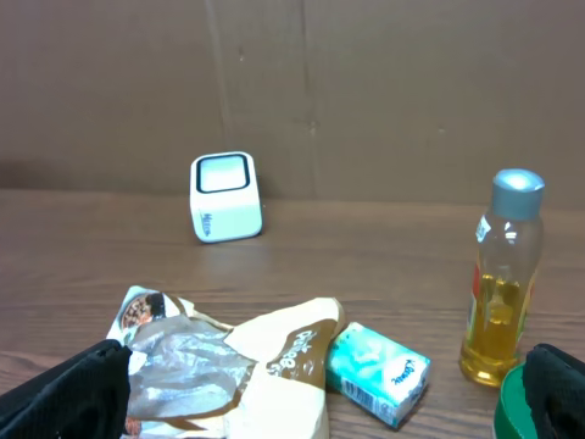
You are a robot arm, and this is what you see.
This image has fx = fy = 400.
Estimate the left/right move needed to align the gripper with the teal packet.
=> 2.9 centimetres to the right or so.
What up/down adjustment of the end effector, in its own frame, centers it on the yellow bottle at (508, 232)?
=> The gripper should go 4.6 centimetres down.
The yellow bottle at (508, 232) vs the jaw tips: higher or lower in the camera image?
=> In the camera image, the yellow bottle at (508, 232) appears higher than the jaw tips.
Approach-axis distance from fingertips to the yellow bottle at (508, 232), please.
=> 16.2 centimetres or so.
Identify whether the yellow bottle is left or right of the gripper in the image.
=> Right.
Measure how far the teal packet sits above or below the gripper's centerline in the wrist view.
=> I'd say 15.5 centimetres down.
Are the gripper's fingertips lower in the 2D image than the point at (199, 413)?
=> No.
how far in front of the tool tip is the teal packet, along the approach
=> That'd be 14.8 centimetres.
